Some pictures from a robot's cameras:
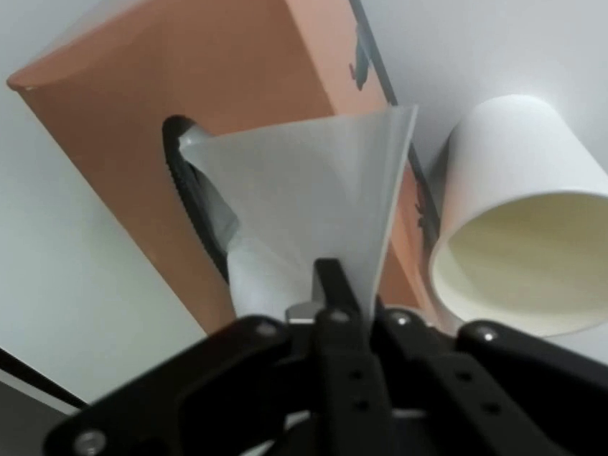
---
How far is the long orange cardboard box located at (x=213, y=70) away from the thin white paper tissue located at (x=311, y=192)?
5.7 centimetres
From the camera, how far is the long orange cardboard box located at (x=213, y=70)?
18.3 centimetres
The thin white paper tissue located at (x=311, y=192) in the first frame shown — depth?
17.2 centimetres
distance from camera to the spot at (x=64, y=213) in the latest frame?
41.0 centimetres
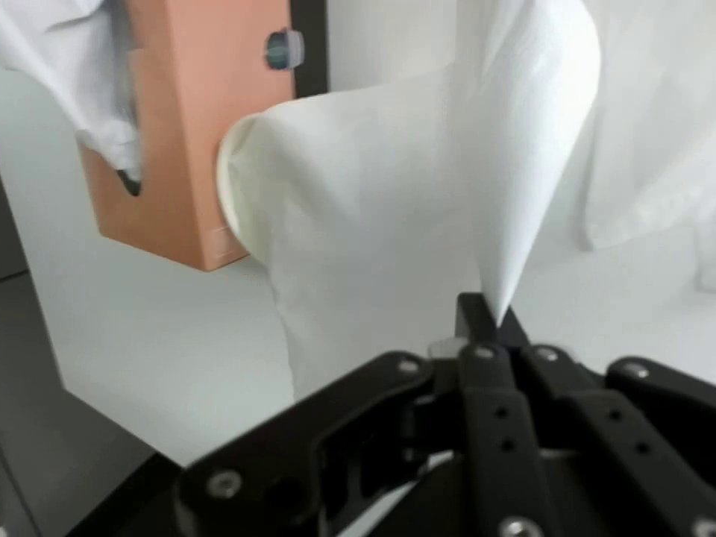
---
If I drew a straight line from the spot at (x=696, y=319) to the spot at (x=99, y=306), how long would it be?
68.0 centimetres
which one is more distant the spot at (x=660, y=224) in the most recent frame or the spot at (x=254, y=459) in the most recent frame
the spot at (x=660, y=224) in the most recent frame
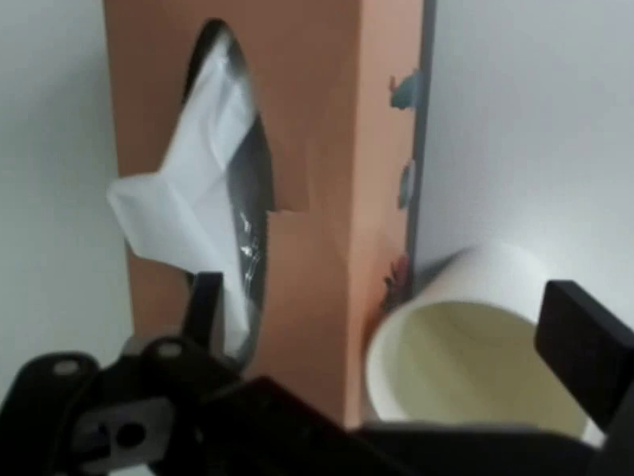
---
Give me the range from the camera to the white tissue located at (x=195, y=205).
20.6 centimetres
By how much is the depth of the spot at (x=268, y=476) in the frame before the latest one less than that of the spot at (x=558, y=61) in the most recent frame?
20.9 centimetres
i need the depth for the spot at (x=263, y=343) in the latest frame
26.5 centimetres
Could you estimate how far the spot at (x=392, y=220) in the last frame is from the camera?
28.1 centimetres
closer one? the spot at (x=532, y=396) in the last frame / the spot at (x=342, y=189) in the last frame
the spot at (x=342, y=189) in the last frame
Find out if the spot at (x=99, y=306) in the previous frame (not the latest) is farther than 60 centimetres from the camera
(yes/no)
yes
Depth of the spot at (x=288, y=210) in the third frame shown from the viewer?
23.7 centimetres
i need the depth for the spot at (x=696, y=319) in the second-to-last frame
29.1 centimetres
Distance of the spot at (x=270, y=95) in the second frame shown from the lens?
34.3 centimetres
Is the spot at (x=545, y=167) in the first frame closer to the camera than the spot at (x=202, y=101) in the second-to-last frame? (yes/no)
yes
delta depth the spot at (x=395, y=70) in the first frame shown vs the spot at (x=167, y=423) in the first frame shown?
21.7 centimetres
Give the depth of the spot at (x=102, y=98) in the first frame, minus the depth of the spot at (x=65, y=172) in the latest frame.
-25.0 centimetres
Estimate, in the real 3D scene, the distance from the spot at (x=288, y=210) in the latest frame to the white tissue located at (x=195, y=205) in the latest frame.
4.4 centimetres
